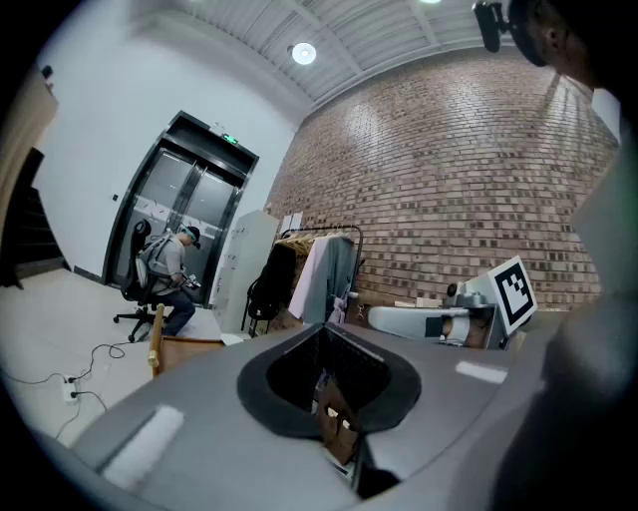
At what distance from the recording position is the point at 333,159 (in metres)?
1.918

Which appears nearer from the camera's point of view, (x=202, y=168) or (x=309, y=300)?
(x=309, y=300)

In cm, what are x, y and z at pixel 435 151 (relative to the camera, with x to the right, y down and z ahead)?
(102.2, -89.4, 99.1)

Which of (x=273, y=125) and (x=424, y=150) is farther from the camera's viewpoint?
(x=273, y=125)

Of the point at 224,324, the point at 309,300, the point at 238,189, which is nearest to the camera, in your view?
the point at 309,300

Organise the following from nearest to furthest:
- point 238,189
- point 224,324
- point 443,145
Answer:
point 443,145, point 224,324, point 238,189

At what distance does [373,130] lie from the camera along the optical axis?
1.574 meters

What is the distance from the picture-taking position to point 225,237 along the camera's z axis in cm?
255.6

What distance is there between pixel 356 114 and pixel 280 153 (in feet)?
6.743

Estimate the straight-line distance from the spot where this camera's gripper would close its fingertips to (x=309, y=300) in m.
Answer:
0.735

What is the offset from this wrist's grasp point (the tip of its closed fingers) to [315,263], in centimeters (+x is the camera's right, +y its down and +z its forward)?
(-3.6, 2.3, 83.5)

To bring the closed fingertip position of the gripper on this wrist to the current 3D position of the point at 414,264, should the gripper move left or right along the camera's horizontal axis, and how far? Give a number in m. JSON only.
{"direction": "right", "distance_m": 0.642}

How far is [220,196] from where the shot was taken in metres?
2.575

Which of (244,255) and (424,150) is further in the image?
(244,255)

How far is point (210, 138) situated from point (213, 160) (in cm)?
52.9

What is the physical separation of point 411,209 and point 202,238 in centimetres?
319.1

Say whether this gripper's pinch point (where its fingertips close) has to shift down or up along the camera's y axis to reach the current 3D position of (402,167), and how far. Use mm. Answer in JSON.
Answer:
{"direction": "up", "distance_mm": 840}

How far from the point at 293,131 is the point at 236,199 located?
255.7 cm

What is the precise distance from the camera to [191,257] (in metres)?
2.255

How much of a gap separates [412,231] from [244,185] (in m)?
3.033

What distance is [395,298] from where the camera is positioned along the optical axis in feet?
3.137

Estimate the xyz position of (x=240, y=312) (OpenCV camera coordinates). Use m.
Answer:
(-1.128, 0.872, 1.917)

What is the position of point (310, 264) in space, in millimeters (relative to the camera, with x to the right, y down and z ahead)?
(-59, 82, 936)

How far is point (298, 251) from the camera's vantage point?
1.641 m

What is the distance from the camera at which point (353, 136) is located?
1797mm

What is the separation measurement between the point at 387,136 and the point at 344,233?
131.8cm

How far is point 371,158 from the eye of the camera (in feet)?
4.807
